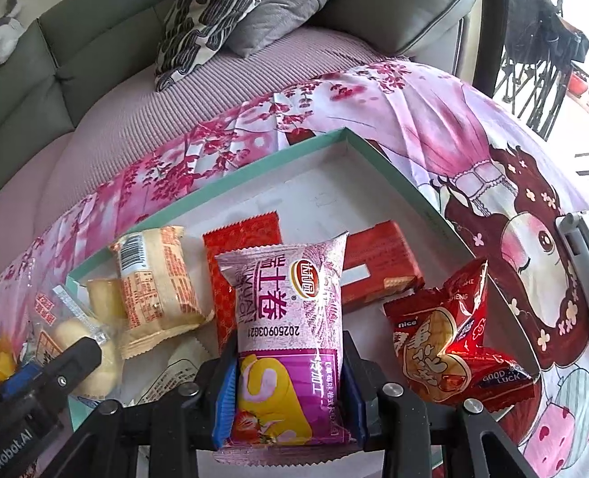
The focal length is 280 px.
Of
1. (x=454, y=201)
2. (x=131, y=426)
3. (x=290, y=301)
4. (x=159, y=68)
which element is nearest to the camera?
(x=131, y=426)

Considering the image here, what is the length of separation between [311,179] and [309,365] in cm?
16.9

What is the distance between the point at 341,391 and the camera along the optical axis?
0.272 ft

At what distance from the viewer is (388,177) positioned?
0.627ft

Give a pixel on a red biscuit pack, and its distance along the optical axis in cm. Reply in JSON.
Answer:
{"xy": [381, 258], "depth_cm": 14.9}

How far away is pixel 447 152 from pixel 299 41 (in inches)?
14.02

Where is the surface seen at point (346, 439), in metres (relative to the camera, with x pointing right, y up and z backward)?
(0.018, -0.067, -0.074)

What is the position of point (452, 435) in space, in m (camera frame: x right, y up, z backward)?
(0.048, -0.057, -0.057)

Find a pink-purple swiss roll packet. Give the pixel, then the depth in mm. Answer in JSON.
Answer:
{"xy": [286, 307], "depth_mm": 92}

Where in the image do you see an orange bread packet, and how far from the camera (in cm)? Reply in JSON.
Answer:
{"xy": [155, 276], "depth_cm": 16.0}

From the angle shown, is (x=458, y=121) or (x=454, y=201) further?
(x=458, y=121)

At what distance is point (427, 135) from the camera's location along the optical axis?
0.773ft

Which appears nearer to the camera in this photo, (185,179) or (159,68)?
(185,179)

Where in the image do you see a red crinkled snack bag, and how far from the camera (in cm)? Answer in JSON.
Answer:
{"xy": [442, 343], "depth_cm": 9.4}

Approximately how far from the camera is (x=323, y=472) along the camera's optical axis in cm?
11.1

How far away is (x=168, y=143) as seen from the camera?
0.32 meters

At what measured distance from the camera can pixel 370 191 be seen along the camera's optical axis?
0.20 m

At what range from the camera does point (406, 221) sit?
0.18 meters

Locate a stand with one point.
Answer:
[584, 259]

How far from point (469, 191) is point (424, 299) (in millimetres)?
119

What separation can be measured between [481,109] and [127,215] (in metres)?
0.42

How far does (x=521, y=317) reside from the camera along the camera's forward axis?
13.1 centimetres

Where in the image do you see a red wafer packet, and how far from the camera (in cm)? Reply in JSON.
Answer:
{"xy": [245, 235], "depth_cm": 19.2}
